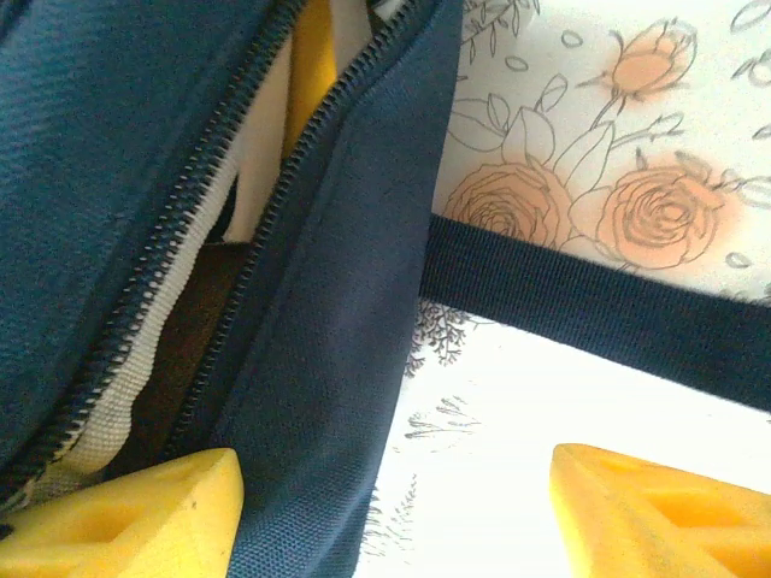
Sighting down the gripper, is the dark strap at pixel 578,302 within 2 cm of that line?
no
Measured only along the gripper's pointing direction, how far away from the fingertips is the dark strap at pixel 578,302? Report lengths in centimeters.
4.5 cm
